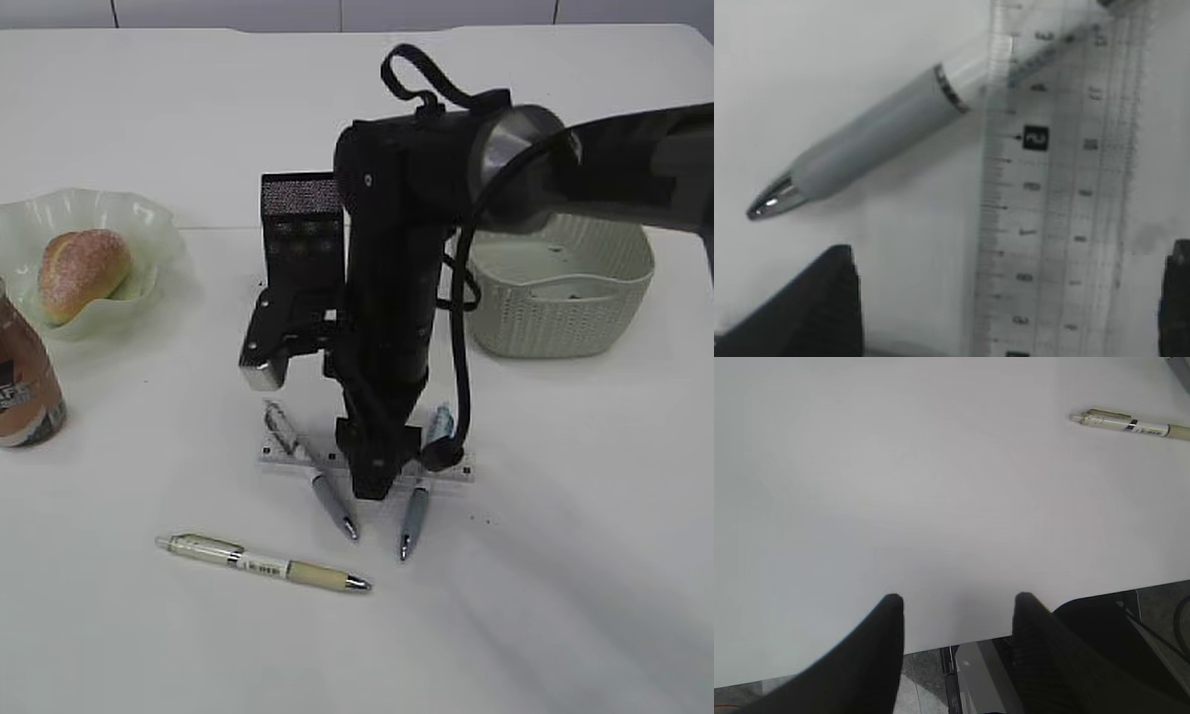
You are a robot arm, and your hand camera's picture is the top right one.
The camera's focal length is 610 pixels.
**The grey pen at [887, 136]: does the gripper go up or down in its camera picture to point straight at it?**
up

